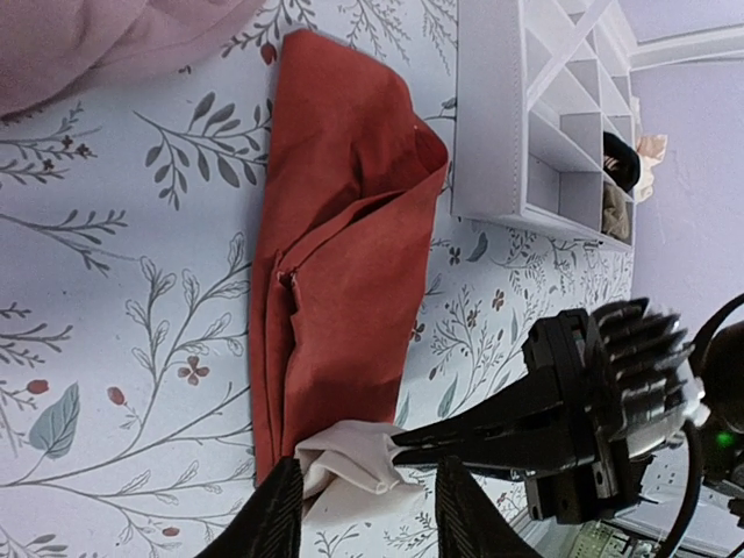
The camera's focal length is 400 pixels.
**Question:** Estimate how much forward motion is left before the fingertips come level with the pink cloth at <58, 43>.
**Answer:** roughly 3.8 centimeters

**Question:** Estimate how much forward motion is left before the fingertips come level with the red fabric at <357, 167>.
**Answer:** roughly 11.4 centimeters

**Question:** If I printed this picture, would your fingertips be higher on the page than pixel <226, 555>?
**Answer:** yep

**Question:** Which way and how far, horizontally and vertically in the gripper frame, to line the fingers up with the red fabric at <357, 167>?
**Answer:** 0.6 centimeters to the left, 5.5 centimeters up

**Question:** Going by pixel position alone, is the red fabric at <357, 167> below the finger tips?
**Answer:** nope

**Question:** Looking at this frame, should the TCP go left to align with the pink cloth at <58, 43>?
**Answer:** yep

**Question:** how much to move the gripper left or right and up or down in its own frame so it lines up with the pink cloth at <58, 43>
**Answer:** 9.3 centimeters to the left, 11.5 centimeters up

